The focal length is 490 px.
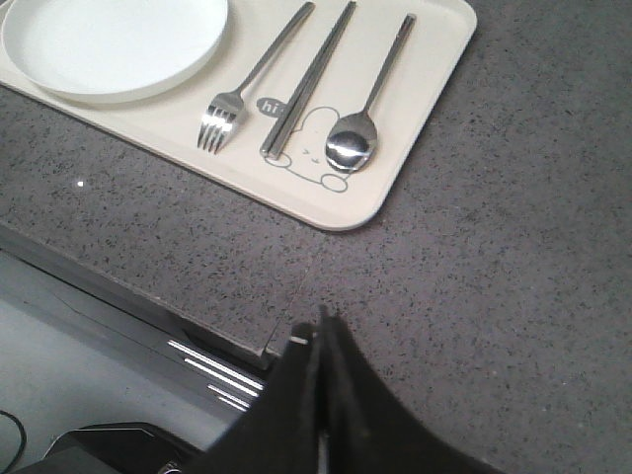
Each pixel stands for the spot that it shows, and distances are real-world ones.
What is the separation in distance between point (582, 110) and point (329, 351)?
378mm

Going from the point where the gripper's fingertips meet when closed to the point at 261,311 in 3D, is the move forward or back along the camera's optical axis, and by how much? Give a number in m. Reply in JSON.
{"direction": "forward", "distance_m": 0.187}

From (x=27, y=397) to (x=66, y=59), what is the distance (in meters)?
0.891

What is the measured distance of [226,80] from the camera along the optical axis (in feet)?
1.306

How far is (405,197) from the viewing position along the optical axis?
346 millimetres

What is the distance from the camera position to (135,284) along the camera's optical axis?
1.019 feet

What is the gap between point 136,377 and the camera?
104.8 cm

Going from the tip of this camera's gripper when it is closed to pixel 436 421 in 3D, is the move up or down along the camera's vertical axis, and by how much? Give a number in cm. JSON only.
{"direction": "down", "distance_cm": 7.7}

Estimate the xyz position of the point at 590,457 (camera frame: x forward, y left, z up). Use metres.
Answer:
(0.265, -0.150, -0.125)

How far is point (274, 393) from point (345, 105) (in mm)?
332

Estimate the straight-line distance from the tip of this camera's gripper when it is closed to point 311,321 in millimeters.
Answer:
186

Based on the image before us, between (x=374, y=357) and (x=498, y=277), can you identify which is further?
(x=498, y=277)

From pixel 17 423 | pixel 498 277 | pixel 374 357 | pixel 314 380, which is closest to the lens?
pixel 314 380

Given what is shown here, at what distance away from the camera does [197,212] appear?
33.8 cm

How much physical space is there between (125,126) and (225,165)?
0.278 ft

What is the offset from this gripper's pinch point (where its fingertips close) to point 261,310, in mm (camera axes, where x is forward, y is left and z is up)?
(187, 35, -21)

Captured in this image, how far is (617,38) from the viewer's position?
1.414 ft

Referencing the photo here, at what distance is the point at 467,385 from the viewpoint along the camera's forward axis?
283 mm

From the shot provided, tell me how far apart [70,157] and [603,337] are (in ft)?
1.241

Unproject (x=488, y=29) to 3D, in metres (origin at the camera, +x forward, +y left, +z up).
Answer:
(0.435, -0.156, 0.174)

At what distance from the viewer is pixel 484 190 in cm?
35.0

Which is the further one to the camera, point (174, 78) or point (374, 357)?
point (174, 78)

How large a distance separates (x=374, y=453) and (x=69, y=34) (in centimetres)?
45.8

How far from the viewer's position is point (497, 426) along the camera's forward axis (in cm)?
27.2

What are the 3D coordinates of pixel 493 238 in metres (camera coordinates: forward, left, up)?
(0.330, -0.122, -0.009)

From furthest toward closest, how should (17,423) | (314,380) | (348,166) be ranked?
(17,423) > (348,166) > (314,380)
